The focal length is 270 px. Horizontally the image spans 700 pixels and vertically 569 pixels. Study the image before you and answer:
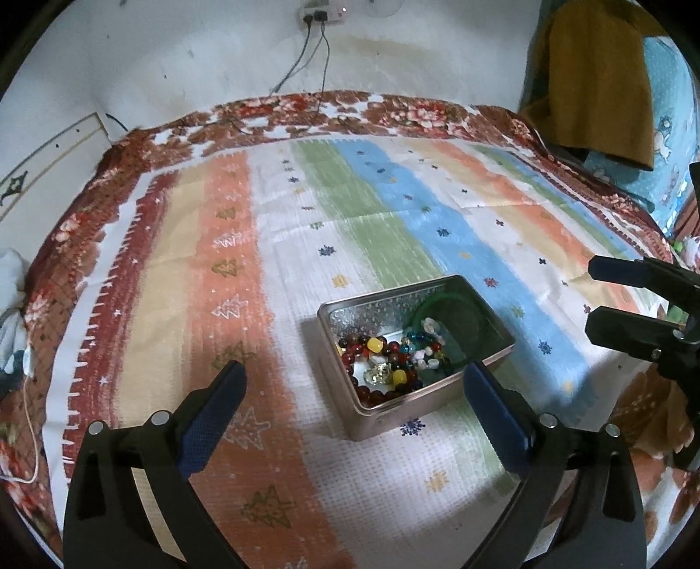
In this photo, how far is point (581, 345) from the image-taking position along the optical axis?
0.864ft

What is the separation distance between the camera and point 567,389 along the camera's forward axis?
22.3 cm

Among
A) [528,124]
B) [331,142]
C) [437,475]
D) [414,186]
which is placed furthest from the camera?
[528,124]

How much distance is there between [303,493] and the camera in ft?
0.520

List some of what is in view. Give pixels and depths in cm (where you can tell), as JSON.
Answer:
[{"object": "green bangle", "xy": [442, 301]}, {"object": "brown cloth", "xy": [590, 79]}, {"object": "bedspread", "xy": [262, 262], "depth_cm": 33.0}, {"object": "blue pillow", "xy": [669, 109]}, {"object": "open silver metal tin", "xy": [494, 321], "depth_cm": 21.0}]

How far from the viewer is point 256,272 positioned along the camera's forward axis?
1.040 ft

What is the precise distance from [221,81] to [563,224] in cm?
125.9

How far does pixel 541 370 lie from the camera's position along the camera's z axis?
240 mm

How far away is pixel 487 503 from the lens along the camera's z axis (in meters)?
0.157

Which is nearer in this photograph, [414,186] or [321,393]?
[321,393]

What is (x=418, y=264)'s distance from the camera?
35.4cm

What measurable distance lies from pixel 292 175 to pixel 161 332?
40.1 cm

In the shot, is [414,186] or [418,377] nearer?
[418,377]

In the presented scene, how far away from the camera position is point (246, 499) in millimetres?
146

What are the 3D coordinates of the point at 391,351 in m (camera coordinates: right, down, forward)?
(0.035, 0.058, 0.246)

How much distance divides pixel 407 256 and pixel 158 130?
1.027 metres

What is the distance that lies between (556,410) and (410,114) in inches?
41.89

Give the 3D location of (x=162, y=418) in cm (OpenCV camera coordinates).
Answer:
(-6.0, 4.1, 6.1)
